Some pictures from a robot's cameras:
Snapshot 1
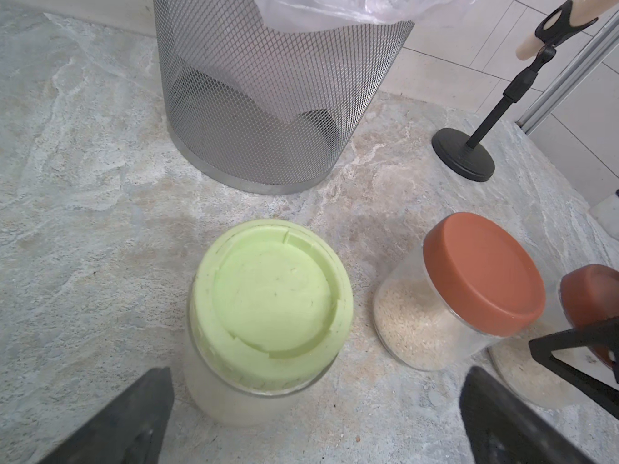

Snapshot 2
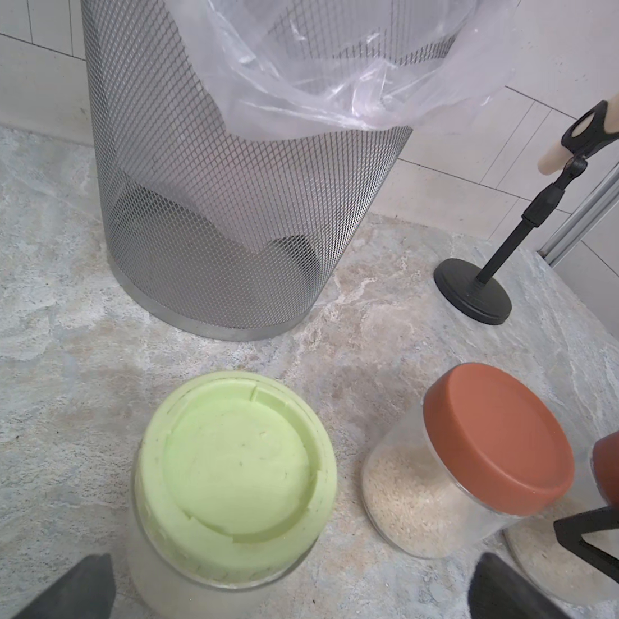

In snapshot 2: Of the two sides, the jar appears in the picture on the right.
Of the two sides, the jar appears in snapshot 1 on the right.
